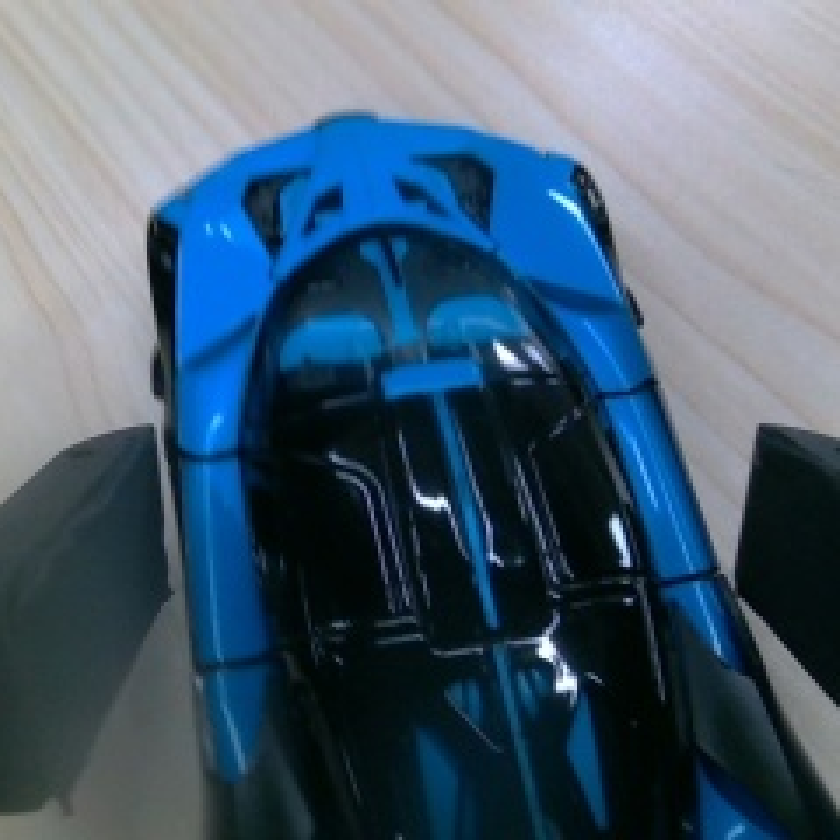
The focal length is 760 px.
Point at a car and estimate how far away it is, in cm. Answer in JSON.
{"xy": [481, 673], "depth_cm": 7.0}
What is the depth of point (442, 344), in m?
0.081
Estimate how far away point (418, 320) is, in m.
0.082
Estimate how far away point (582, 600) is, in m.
0.073
